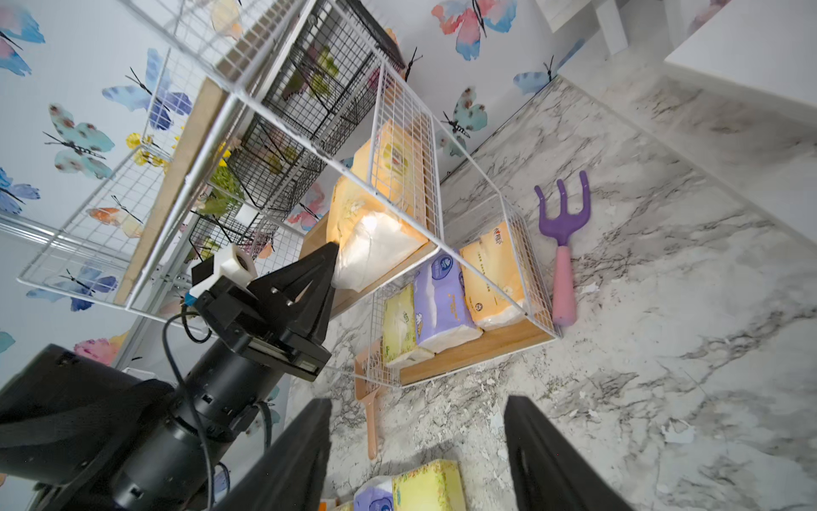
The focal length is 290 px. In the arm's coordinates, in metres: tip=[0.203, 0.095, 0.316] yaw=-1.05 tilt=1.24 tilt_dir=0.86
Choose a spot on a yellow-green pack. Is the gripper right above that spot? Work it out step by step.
Yellow-green pack: pixel (400, 323)
Going straight down, the gripper lands at: (637, 461)
Gap right in the image ~ -0.271 m
Gap up in the image ~ 0.195 m
Image right, in the arm's axes = (cos(yaw), sin(yaw)) = (cos(-1.05), sin(-1.05)) = (0.498, -0.867)
Image up, in the arm's axes = (-sin(yaw), cos(yaw)) = (0.867, 0.498)
Move = gap right * image right + gap up * image up = -0.271 * (0.498, -0.867) + 0.195 * (0.867, 0.498) = (0.034, 0.332) m
Target = tip + move = (0.203, 0.095) + (0.034, 0.332) = (0.237, 0.427) m
Length of the move = sqrt(0.034**2 + 0.332**2) = 0.334 m
Lined up (within 0.02 m)? 0.334 >= 0.02, so no
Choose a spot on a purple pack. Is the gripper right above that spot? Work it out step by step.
Purple pack: pixel (440, 297)
Going straight down, the gripper lands at: (637, 461)
Gap right in the image ~ -0.168 m
Gap up in the image ~ 0.200 m
Image right, in the arm's axes = (cos(yaw), sin(yaw)) = (cos(-1.05), sin(-1.05)) = (0.498, -0.867)
Image up, in the arm's axes = (-sin(yaw), cos(yaw)) = (0.867, 0.498)
Move = gap right * image right + gap up * image up = -0.168 * (0.498, -0.867) + 0.200 * (0.867, 0.498) = (0.090, 0.245) m
Target = tip + move = (0.203, 0.095) + (0.090, 0.245) = (0.293, 0.340) m
Length of the move = sqrt(0.090**2 + 0.245**2) = 0.261 m
Lined up (within 0.02 m)? 0.261 >= 0.02, so no
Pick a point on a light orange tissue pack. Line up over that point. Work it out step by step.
Light orange tissue pack: pixel (376, 208)
Going straight down, the gripper lands at: (637, 461)
Gap right in the image ~ -0.050 m
Gap up in the image ~ 0.135 m
Image right, in the arm's axes = (cos(yaw), sin(yaw)) = (cos(-1.05), sin(-1.05)) = (0.498, -0.867)
Image up, in the arm's axes = (-sin(yaw), cos(yaw)) = (0.867, 0.498)
Move = gap right * image right + gap up * image up = -0.050 * (0.498, -0.867) + 0.135 * (0.867, 0.498) = (0.092, 0.111) m
Target = tip + move = (0.203, 0.095) + (0.092, 0.111) = (0.295, 0.206) m
Length of the move = sqrt(0.092**2 + 0.111**2) = 0.144 m
Lined up already (within 0.02 m)? 0.144 >= 0.02, so no
